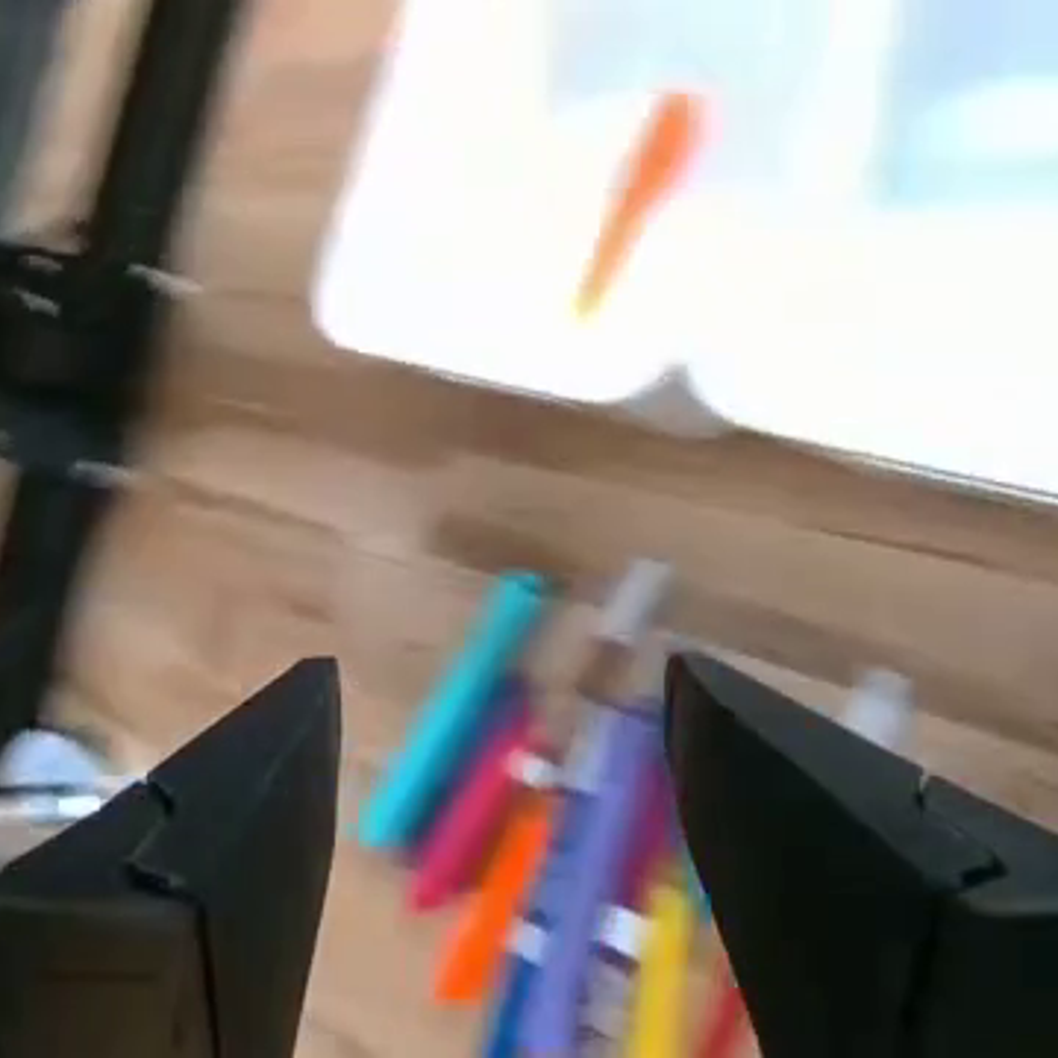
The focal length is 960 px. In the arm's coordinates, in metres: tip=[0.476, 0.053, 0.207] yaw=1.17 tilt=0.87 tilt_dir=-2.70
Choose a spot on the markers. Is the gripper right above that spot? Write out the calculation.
Markers: at (553, 839)
Going straight down, the gripper lands at: (963, 693)
Gap right in the picture ≈ -0.125 m
Gap up in the picture ≈ -0.049 m
Picture right, in the arm's axes = (cos(yaw), sin(yaw)) = (cos(1.17), sin(1.17)) = (0.390, 0.921)
Picture up, in the arm's axes = (-sin(yaw), cos(yaw)) = (-0.921, 0.390)
Move = gap right × picture right + gap up × picture up = -0.125 × (0.390, 0.921) + (-0.049) × (-0.921, 0.390) = (-0.004, -0.134) m
Target = tip + move = (0.476, 0.053) + (-0.004, -0.134) = (0.472, -0.081) m
Distance to move = √((-0.004)² + (-0.134)²) = 0.134 m
Lined up (within 0.02 m)? 0.134 ≥ 0.02, so no
